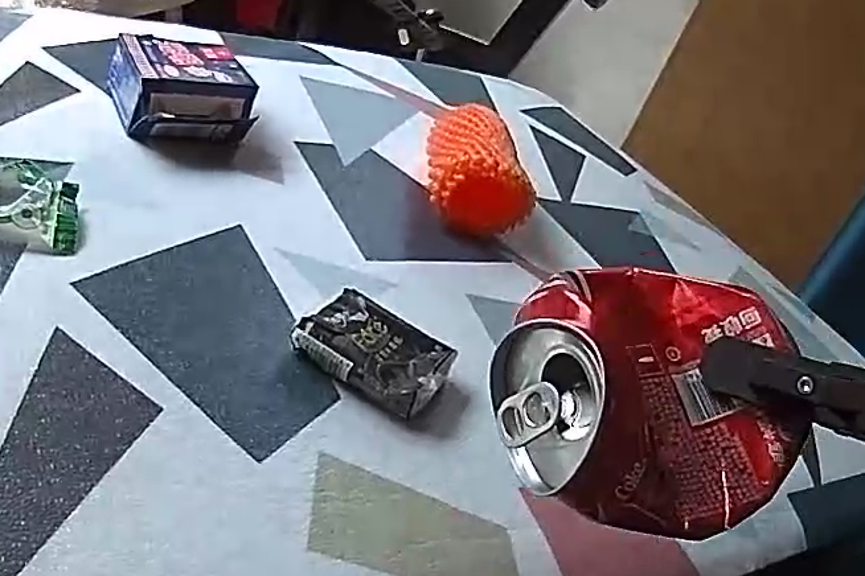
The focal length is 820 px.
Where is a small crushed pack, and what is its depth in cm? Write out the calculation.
Position in the image: (357, 341)
Edges: (312, 314), (438, 390)
Size in pixels = √((438 - 312)² + (390 - 314)²) = 147 px
True size ≈ 6.6 cm
Depth = focal length · true size / size in pixels = 820 · 6.6 / 147 = 36.8 cm
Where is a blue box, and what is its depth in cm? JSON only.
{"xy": [189, 90], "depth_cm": 46.2}
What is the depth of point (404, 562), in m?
0.299
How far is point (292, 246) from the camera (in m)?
0.434
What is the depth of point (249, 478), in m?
0.303
